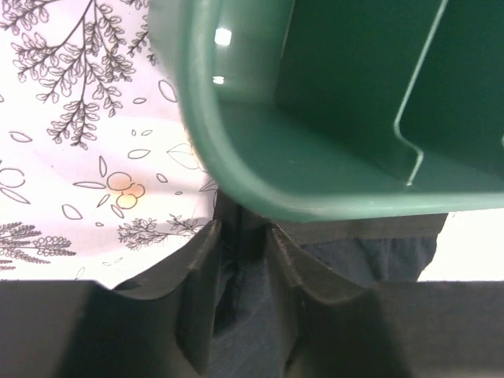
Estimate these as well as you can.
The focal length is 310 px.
Left/right direction to push the fabric seen at (107, 189) to the green tray seen at (329, 109): right.
The green tray seen at (329, 109) is the target; the vertical direction the fabric seen at (107, 189) needs to travel in the image is up.
